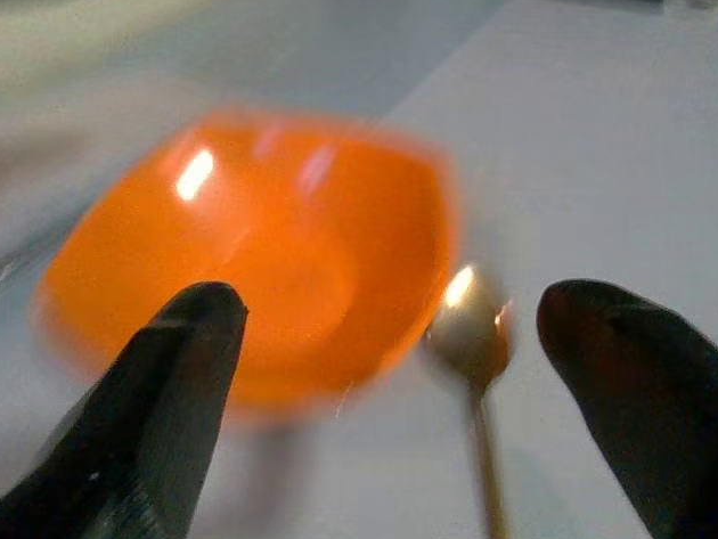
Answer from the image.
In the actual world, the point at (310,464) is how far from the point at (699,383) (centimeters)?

15.8 centimeters.

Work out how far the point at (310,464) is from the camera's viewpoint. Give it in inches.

7.5 inches.

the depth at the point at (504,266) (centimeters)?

25.4 centimeters.

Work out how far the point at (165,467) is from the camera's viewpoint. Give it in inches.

2.5 inches.

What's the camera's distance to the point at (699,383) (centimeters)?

6.4 centimeters.

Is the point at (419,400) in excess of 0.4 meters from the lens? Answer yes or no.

No.

